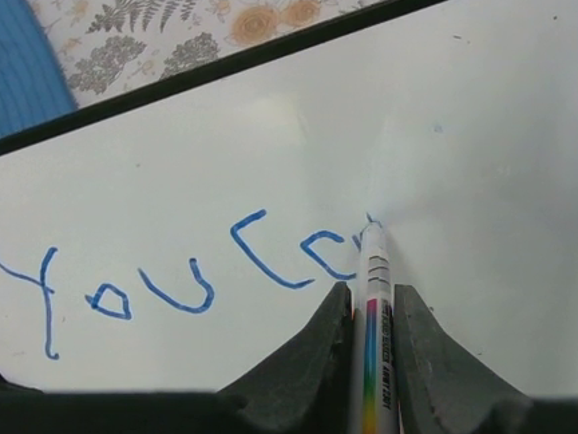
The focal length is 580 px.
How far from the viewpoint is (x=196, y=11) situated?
1.675 ft

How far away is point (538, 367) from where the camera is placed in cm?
22.9

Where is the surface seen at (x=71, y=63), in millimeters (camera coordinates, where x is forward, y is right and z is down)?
(545, -188, -135)

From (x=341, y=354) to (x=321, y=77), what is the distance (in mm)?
113

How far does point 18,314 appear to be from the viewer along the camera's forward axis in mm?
266

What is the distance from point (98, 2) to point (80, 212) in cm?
40.0

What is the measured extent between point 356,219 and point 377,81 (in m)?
0.051

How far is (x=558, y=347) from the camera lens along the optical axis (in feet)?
0.728

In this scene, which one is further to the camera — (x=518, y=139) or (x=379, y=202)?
(x=379, y=202)

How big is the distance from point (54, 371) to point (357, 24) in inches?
8.24

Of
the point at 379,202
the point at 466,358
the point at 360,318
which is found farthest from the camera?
the point at 379,202

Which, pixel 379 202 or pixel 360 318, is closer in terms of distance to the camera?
pixel 360 318

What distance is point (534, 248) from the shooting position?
0.660 ft

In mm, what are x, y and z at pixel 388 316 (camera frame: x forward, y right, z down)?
(137, 24, 24)

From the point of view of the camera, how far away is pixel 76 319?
0.261m

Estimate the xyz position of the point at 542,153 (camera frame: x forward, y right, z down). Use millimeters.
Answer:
(184, 85, -21)

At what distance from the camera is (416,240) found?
8.25 inches

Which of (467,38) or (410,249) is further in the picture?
(410,249)

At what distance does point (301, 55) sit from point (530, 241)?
0.104 metres

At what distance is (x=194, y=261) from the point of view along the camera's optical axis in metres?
0.233

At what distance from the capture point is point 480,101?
0.180m

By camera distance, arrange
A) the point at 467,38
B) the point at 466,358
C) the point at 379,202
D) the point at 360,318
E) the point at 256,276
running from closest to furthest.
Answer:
the point at 466,358, the point at 360,318, the point at 467,38, the point at 379,202, the point at 256,276
